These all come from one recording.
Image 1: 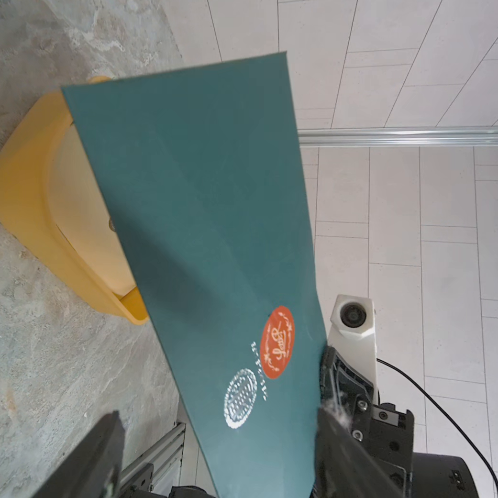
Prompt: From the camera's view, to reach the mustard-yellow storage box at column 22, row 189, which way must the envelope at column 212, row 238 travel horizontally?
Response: Left

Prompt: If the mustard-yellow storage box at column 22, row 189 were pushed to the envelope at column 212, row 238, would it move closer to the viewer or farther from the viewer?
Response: Closer

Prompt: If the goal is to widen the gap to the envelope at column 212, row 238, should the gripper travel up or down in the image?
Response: Down

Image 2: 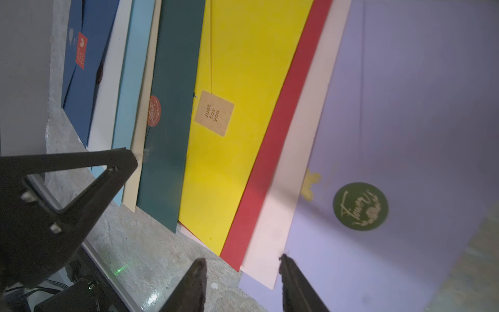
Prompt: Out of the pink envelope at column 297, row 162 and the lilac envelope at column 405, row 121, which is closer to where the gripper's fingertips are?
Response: The pink envelope

